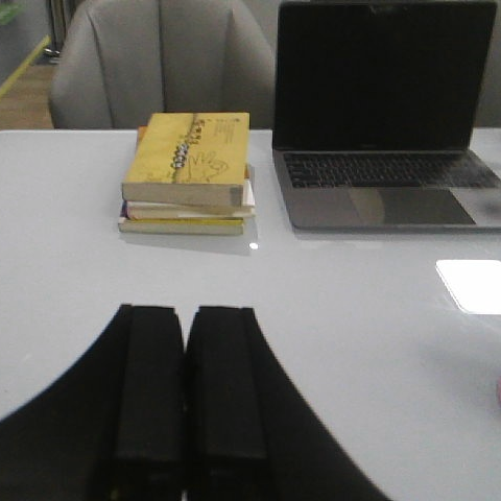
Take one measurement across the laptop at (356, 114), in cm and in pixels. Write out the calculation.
True size ≈ 29.6 cm
Edge pixels: (275, 114), (474, 114)
Size in the image = 474 − 275 = 199 px
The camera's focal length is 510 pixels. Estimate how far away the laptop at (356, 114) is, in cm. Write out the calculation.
Depth = focal length × true size ÷ size in the image = 510 × 29.6 ÷ 199 = 75.9 cm
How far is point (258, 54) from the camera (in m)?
1.04
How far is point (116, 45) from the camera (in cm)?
106.7
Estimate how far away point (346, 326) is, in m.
0.50
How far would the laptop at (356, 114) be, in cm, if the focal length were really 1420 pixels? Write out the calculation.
Depth = focal length × true size ÷ size in the image = 1420 × 29.6 ÷ 199 = 211.2 cm
